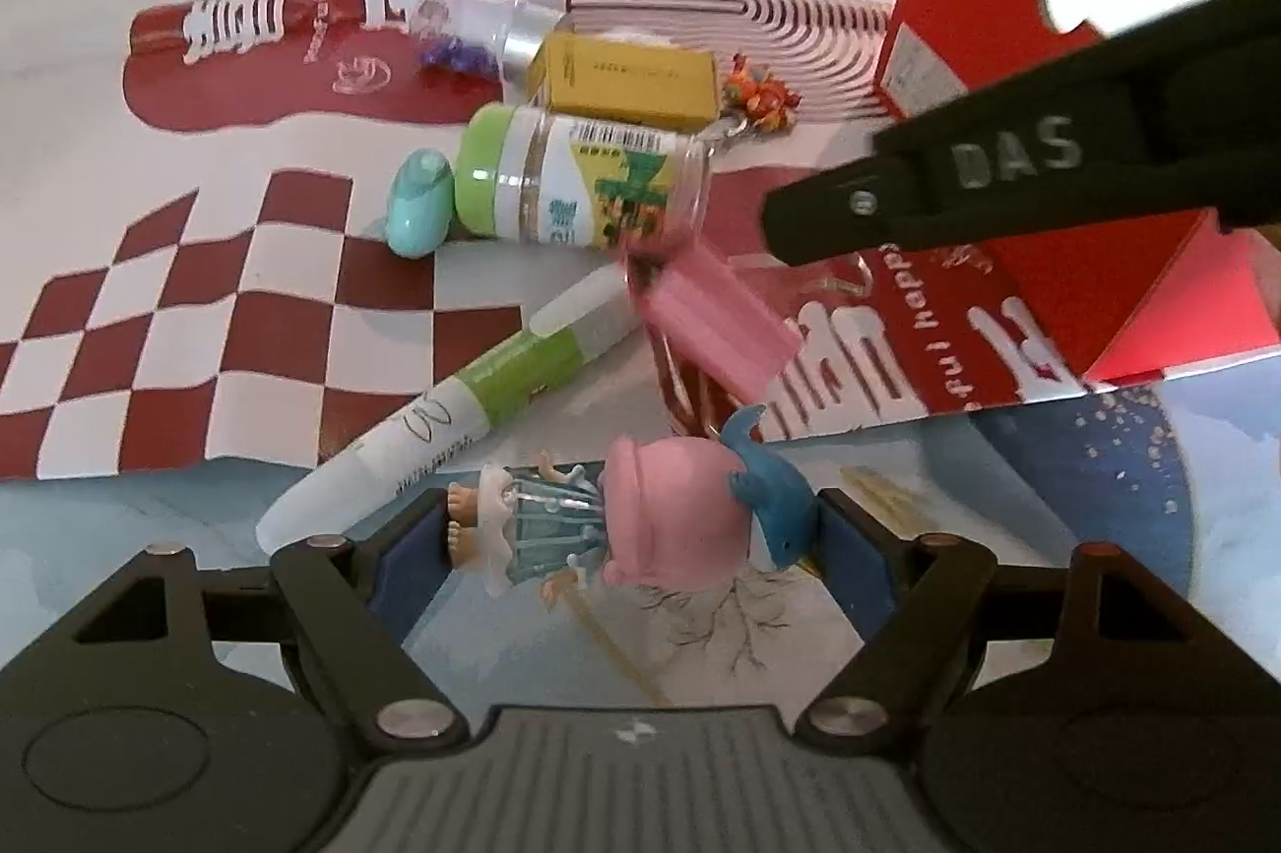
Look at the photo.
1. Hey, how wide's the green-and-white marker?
Maybe 1.7 cm.
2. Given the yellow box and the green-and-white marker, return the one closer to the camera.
That's the green-and-white marker.
